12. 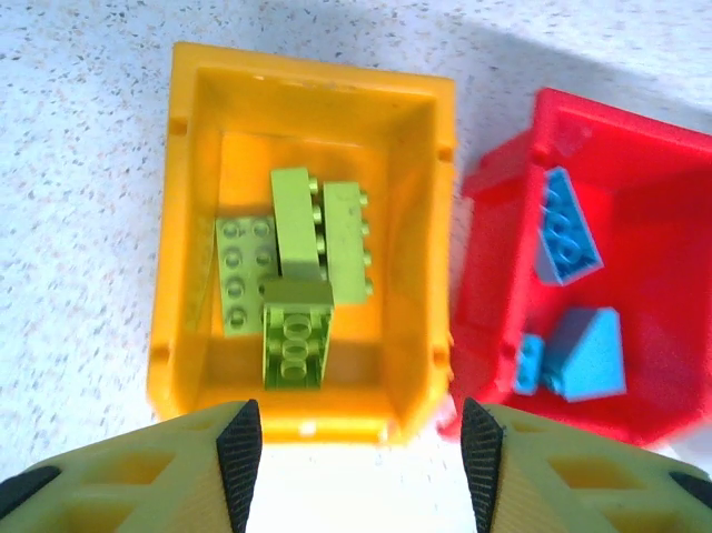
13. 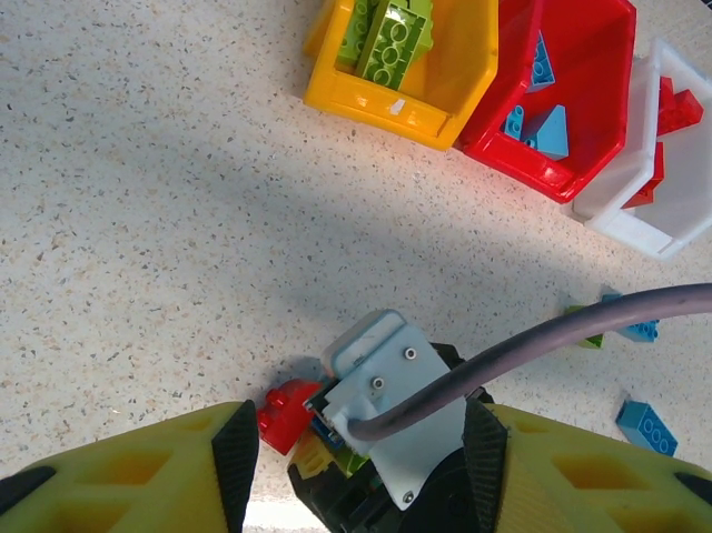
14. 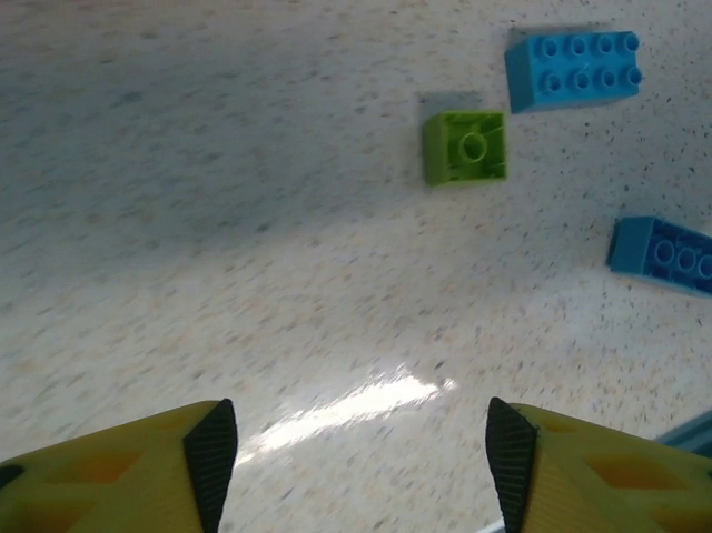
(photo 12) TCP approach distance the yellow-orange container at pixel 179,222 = 8.9 centimetres
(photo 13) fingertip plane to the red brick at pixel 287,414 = 12.2 centimetres
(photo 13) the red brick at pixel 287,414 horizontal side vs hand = left
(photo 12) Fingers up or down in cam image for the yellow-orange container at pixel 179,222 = up
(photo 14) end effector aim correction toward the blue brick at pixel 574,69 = right 10.2 centimetres; up 6.3 centimetres
